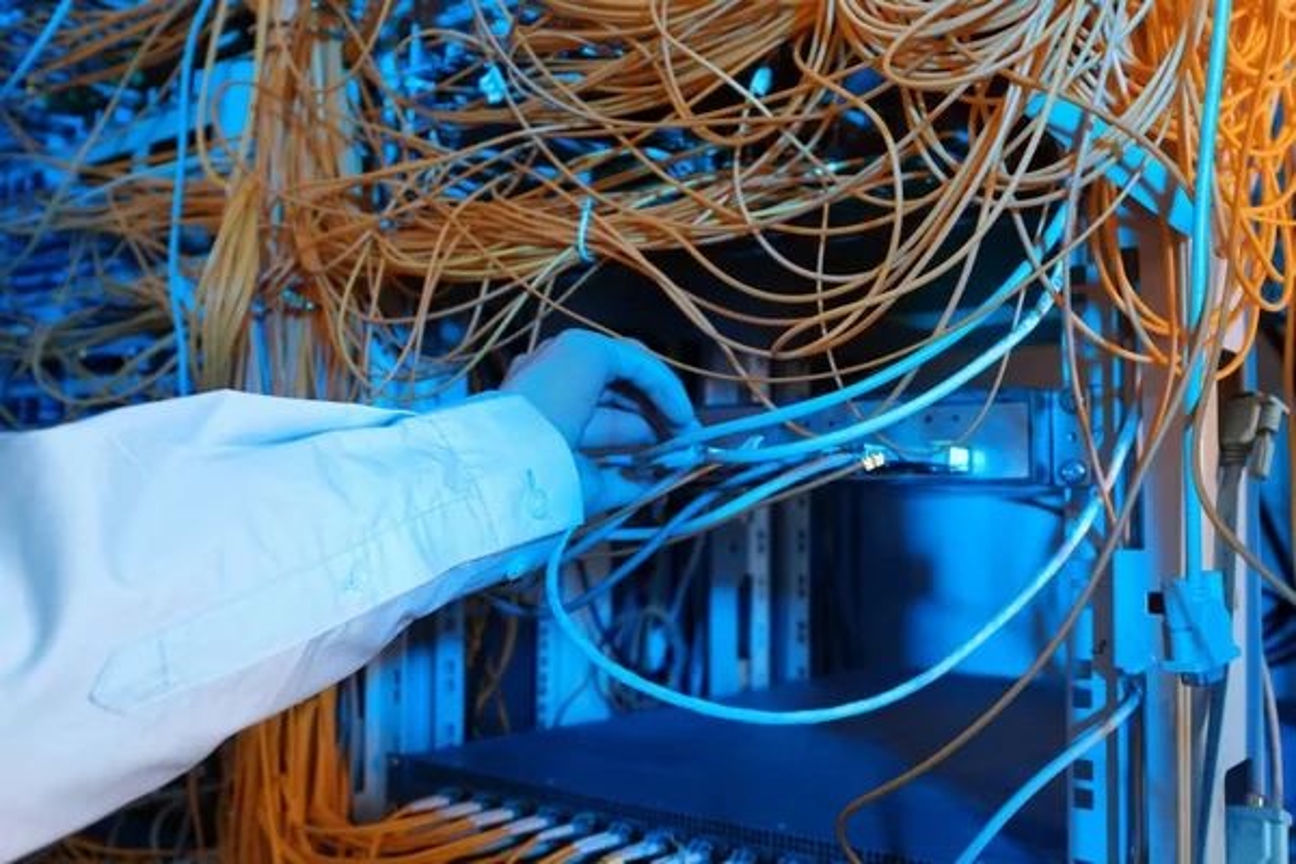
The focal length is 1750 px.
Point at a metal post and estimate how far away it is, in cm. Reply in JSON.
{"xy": [739, 577], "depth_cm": 156.7}
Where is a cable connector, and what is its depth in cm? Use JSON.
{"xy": [1197, 629], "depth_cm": 90.5}
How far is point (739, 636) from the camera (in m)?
1.578
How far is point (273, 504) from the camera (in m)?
0.800
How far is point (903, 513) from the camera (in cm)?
164.5
